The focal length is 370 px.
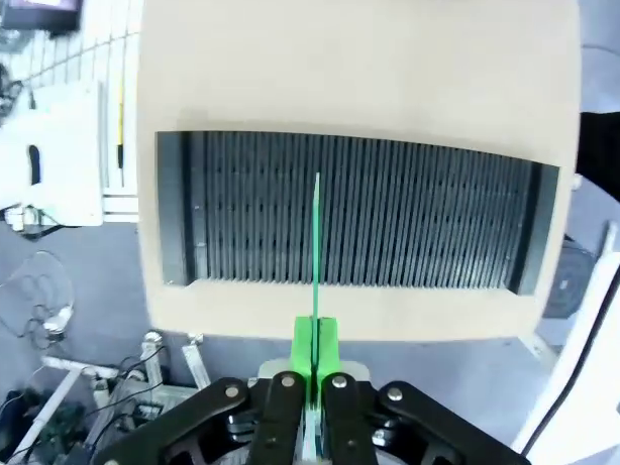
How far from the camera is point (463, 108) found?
400mm

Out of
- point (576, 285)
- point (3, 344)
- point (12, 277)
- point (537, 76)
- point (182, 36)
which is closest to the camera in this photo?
point (182, 36)

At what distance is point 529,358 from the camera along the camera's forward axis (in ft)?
5.356

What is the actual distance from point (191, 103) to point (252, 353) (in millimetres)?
1334

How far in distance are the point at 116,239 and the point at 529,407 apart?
242.3 cm

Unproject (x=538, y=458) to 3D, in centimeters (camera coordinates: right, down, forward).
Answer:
(57.4, 55.9, 64.2)

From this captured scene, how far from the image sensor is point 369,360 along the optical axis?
1571 mm

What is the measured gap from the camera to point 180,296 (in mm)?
456

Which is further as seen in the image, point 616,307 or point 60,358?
point 60,358

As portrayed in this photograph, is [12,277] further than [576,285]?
Yes

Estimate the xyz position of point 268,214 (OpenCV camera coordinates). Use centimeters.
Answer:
(-4.8, -2.1, 41.1)

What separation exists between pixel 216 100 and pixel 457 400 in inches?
74.42

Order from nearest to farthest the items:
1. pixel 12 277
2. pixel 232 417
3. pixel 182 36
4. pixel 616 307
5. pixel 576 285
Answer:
pixel 232 417, pixel 182 36, pixel 616 307, pixel 576 285, pixel 12 277

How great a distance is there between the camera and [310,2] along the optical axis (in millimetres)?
358

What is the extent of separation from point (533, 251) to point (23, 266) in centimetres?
193.8

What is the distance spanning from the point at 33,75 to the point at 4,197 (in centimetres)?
30.1

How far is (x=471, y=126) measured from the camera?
16.03 inches

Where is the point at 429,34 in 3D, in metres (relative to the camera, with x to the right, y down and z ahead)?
(0.143, -0.238, 0.373)

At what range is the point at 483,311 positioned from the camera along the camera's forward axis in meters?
0.482

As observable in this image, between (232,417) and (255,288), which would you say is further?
(255,288)

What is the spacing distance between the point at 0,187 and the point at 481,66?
61.7 cm

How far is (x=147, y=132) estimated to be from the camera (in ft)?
1.295

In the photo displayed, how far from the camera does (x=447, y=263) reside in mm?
435
